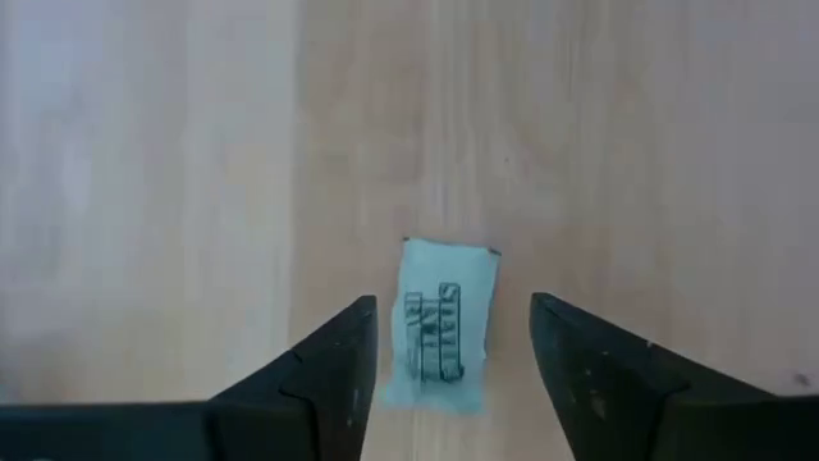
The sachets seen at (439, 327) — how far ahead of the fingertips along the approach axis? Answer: Moving straight along its axis, the tool tip reaches the level of the sachets seen at (439, 327) after 0.015 meters.
